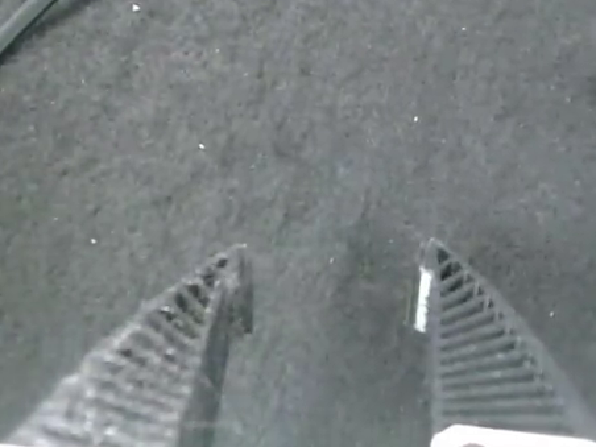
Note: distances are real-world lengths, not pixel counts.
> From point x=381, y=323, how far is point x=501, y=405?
Around 0.063 m.
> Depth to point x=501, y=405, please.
0.089 m.
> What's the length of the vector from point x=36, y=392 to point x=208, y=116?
Just about 0.084 m.
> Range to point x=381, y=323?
Around 0.152 m.
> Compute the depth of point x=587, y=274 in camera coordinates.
The camera is 0.149 m from point x=587, y=274.
